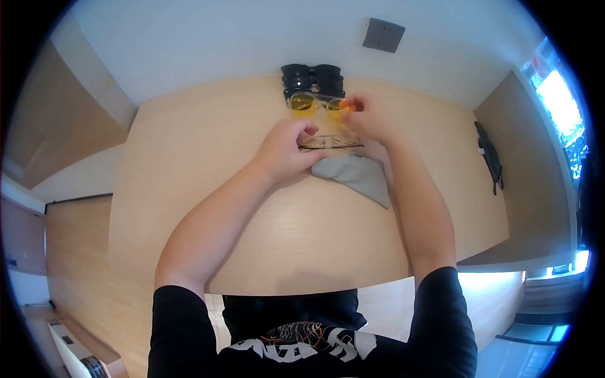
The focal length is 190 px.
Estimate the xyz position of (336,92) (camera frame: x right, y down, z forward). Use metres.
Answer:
(0.091, -0.250, 0.388)

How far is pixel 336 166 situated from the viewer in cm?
33.7

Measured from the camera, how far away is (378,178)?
0.340m

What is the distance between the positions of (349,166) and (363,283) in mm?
213

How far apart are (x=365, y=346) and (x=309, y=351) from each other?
0.084 metres

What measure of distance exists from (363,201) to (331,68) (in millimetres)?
341

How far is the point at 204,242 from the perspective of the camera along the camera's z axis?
24.7cm

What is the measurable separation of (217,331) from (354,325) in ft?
2.928

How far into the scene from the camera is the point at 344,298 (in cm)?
50.4

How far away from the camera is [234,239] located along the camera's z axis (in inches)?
11.53

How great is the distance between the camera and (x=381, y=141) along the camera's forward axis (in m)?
0.290

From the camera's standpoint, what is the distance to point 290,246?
313mm

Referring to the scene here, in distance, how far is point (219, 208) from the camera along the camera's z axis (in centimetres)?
27.2

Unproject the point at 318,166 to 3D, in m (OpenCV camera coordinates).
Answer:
(0.037, -0.062, 0.335)

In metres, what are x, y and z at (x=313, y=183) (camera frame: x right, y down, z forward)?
(0.029, -0.032, 0.345)

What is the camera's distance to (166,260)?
222 millimetres
